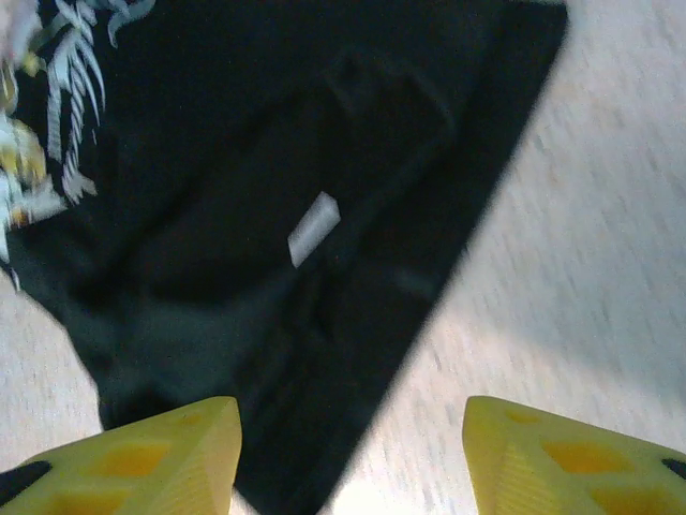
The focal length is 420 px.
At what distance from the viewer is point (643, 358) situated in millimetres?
141

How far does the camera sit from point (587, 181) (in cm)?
15.6

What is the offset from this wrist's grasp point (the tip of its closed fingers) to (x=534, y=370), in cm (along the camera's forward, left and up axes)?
(6.2, -6.9, -0.6)

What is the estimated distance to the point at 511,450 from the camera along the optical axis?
0.068 metres

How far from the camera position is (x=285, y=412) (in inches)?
7.48

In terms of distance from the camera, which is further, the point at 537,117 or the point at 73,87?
the point at 73,87

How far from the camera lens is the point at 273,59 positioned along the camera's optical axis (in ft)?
0.632

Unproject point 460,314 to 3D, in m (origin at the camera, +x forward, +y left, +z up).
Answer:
(0.169, -0.047, -0.021)

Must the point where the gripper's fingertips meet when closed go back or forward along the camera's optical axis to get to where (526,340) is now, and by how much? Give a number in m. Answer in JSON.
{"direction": "forward", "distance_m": 0.064}

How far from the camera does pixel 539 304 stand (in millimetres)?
157

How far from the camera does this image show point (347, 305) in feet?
0.608

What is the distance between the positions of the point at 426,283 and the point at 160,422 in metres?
0.118

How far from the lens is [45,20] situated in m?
0.246

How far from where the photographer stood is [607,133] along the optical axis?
15.6 cm

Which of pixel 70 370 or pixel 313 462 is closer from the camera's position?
pixel 313 462

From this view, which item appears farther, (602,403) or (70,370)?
(70,370)

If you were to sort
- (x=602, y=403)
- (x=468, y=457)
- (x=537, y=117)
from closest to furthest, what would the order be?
(x=468, y=457)
(x=602, y=403)
(x=537, y=117)

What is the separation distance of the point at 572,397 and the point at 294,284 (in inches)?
4.68

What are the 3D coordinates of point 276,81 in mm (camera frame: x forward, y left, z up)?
(190, 31, 82)

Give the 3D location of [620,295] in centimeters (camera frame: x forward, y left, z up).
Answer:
(14.7, -9.7, -1.2)

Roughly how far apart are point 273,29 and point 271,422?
0.599 ft

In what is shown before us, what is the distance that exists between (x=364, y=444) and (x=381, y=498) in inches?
0.85

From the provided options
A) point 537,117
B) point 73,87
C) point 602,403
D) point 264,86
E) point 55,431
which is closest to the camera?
point 602,403

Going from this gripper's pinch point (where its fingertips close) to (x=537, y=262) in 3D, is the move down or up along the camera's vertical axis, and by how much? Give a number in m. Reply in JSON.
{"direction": "up", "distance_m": 0.034}

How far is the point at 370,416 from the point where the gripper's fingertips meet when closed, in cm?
8.8

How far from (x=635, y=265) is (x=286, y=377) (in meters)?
0.146

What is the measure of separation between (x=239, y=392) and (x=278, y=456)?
3.4 cm
